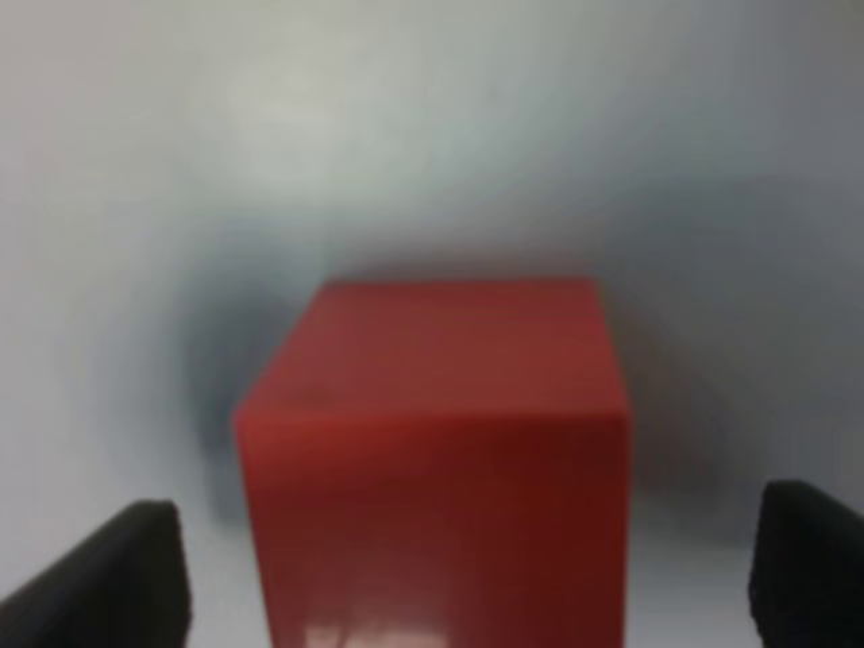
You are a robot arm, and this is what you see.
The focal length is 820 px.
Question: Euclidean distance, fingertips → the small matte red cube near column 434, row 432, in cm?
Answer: Around 3.8 centimeters.

